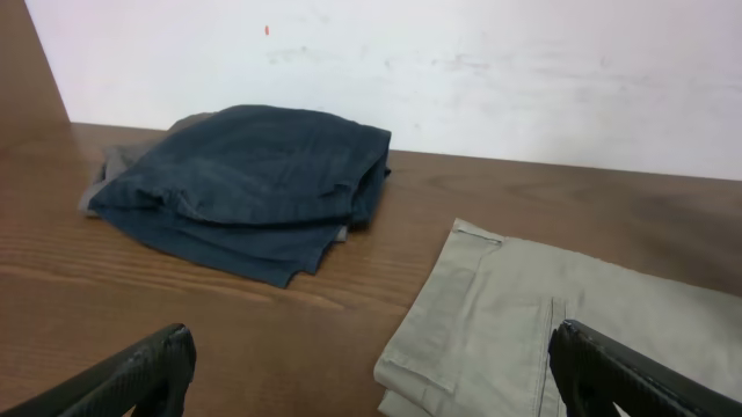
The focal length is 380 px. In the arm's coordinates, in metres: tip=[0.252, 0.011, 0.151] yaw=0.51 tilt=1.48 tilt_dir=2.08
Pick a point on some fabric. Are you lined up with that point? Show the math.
Fabric: at (244, 192)
Going straight down, the gripper lands: below the picture
Gap right in the picture ≈ -0.125 m
Gap up in the picture ≈ 0.276 m
Picture right, in the arm's axes = (cos(yaw), sin(yaw)) = (cos(0.51), sin(0.51)) = (0.873, 0.488)
Picture up, in the arm's axes = (-sin(yaw), cos(yaw)) = (-0.488, 0.873)
Move = gap right * picture right + gap up * picture up = -0.125 * (0.873, 0.488) + 0.276 * (-0.488, 0.873) = (-0.244, 0.180) m
Goal = tip + move = (0.252, 0.011) + (-0.244, 0.180) = (0.008, 0.191) m
Length of the move = sqrt((-0.244)^2 + 0.180^2) = 0.303 m
Lined up (within 0.02 m)? 0.303 >= 0.02, so no
